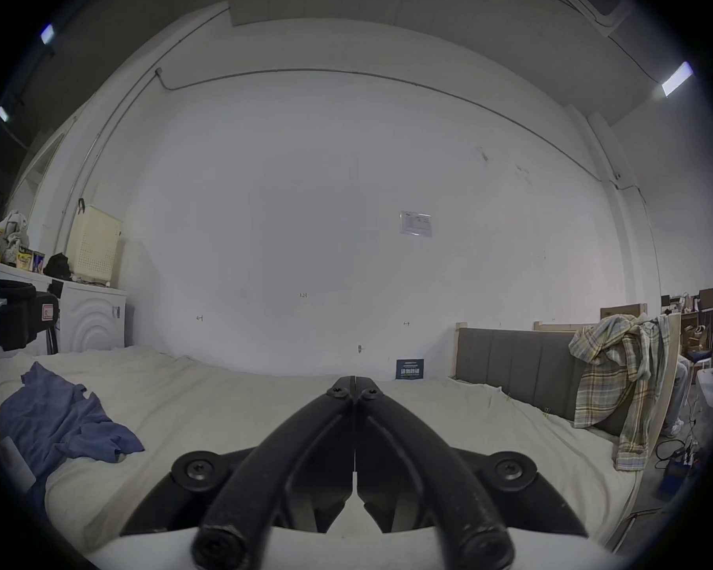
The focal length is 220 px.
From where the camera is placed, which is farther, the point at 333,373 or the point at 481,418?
the point at 333,373

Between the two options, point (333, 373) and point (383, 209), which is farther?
point (383, 209)

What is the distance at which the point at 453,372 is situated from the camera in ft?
4.00

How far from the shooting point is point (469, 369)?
3.390ft

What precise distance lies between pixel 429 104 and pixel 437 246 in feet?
5.03

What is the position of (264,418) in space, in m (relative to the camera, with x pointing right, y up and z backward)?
(-0.283, -0.415, -0.575)

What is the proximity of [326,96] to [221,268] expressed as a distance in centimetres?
165.0

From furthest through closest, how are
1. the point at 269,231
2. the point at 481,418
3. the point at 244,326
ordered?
the point at 269,231 > the point at 244,326 > the point at 481,418

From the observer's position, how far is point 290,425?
0.219 ft

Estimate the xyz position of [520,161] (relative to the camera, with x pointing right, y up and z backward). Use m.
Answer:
(1.727, 1.279, -1.694)

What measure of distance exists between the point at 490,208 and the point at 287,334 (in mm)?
1727

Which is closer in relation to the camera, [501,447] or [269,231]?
[501,447]

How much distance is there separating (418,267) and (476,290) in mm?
460

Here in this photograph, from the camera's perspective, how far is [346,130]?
142.8cm

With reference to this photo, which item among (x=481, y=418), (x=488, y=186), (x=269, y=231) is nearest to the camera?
(x=481, y=418)

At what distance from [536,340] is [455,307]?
715 mm

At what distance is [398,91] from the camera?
1.60 metres

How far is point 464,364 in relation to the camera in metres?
1.09

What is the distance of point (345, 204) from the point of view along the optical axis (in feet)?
4.40

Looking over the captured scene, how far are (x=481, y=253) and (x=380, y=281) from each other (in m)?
0.79

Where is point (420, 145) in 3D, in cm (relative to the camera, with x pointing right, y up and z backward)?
(51.4, 110.5, -150.4)

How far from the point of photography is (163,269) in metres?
1.12

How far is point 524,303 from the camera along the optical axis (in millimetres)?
1440
